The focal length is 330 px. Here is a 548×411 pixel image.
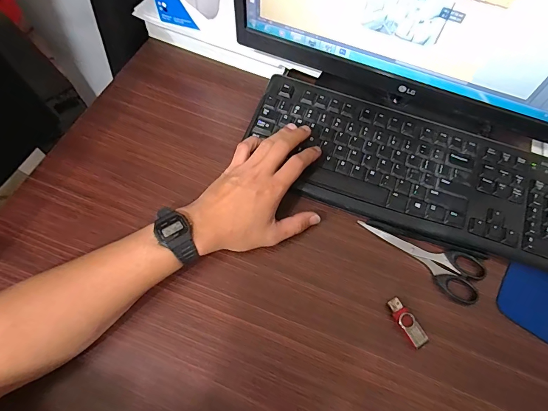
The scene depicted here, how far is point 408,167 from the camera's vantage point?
399mm

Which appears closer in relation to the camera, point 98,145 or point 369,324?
point 369,324

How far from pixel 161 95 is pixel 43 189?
0.19 m

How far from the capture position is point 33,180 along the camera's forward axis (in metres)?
0.41

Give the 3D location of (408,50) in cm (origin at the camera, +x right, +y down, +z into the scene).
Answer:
(14.5, -16.5, 34.0)

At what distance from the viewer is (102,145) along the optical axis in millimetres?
437

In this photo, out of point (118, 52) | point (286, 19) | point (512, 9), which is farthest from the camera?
point (118, 52)

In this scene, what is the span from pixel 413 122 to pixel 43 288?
44.2cm

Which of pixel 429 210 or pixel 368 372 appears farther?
pixel 429 210

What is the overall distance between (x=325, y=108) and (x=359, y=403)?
0.34 metres

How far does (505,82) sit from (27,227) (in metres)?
0.54

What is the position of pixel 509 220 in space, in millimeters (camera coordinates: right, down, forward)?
(282, 19, 372)

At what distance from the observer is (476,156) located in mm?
400

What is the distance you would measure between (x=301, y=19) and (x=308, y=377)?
384 millimetres

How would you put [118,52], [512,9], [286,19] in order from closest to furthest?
[512,9], [286,19], [118,52]

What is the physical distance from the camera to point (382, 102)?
18.24 inches

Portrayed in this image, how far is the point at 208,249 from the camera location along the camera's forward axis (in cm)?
34.9

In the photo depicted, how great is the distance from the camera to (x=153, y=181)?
42.3 centimetres

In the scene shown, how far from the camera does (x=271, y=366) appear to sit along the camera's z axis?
0.33 meters

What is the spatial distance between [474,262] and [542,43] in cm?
23.1

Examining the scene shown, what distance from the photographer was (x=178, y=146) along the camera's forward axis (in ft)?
1.47

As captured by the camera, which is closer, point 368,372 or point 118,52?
point 368,372

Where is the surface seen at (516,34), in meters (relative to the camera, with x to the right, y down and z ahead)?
(0.225, -0.158, 0.287)
